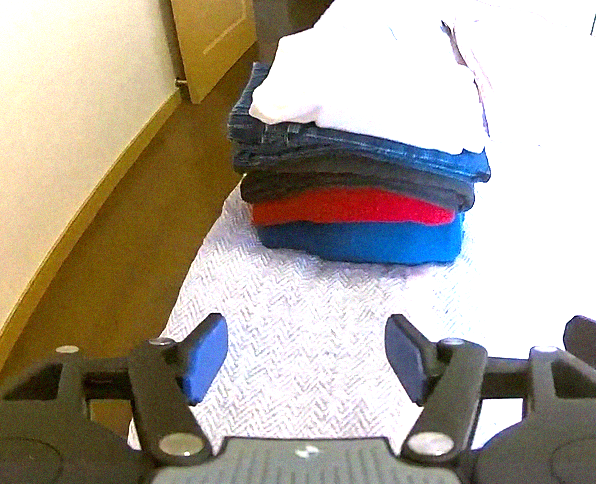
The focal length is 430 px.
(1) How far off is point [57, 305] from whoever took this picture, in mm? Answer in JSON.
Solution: {"result_mm": 1183}
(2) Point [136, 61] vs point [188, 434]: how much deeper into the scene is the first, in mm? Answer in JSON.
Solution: {"result_mm": 1389}
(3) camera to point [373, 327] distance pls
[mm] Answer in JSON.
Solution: {"result_mm": 462}
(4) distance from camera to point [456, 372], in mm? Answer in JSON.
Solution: {"result_mm": 85}
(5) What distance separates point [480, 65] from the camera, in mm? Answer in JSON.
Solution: {"result_mm": 784}
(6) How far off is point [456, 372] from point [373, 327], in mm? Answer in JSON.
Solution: {"result_mm": 386}
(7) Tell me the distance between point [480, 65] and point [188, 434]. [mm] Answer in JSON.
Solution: {"result_mm": 919}
